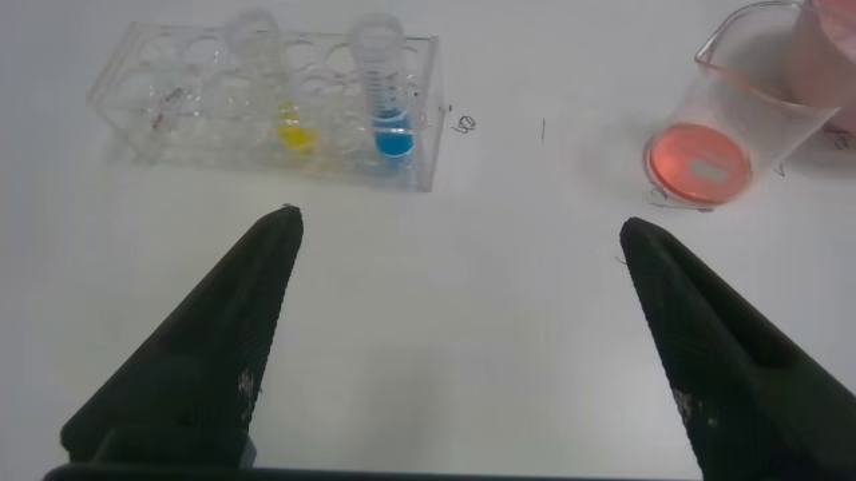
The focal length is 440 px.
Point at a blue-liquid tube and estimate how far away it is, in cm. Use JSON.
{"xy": [376, 38], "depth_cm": 24.1}
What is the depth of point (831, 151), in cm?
32.3
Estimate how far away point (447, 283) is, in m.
0.300
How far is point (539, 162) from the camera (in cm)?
33.7
